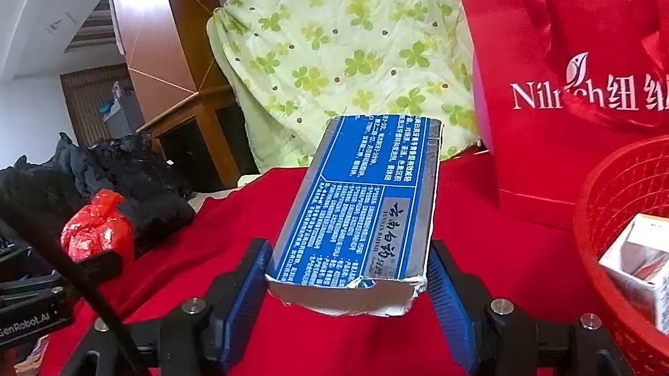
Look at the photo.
The real-world width of the blue toothpaste box @ (351, 250) is close to 5.4 cm.
Between the blue toothpaste box @ (351, 250) and the red paper bag @ (603, 48), the lens is nearest to the blue toothpaste box.
The red paper bag @ (603, 48) and the blue toothpaste box @ (351, 250) are 31.8 cm apart.
